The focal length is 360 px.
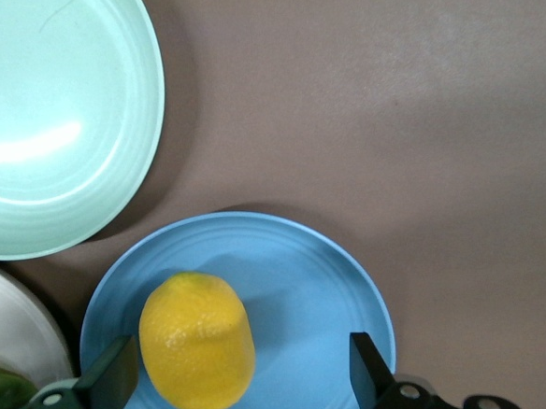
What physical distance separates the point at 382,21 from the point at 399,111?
0.05 meters

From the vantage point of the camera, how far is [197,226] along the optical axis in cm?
21.4

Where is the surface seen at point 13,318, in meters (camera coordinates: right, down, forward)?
(-0.171, 0.076, 0.233)

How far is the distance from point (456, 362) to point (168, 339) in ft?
0.66

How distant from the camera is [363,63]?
0.22 meters

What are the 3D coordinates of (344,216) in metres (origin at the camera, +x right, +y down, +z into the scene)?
(0.046, 0.007, 0.232)

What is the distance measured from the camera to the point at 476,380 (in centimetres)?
25.5

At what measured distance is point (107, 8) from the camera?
193 mm

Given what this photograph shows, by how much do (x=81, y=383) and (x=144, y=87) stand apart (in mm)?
151

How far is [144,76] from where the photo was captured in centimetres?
19.8

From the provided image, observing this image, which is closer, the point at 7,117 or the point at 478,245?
the point at 7,117

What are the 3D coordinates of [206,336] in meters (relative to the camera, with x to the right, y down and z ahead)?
(-0.034, 0.067, 0.181)

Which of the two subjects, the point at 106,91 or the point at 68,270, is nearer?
the point at 106,91

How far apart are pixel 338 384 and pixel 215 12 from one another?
24.6cm

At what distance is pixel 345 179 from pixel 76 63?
174mm

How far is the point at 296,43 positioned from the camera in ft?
0.70

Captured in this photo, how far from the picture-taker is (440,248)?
237 mm

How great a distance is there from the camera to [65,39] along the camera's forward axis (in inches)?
8.01

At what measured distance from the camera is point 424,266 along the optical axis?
23.9 centimetres

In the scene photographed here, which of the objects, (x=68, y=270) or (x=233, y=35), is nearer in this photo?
(x=233, y=35)

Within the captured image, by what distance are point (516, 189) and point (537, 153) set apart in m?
0.03
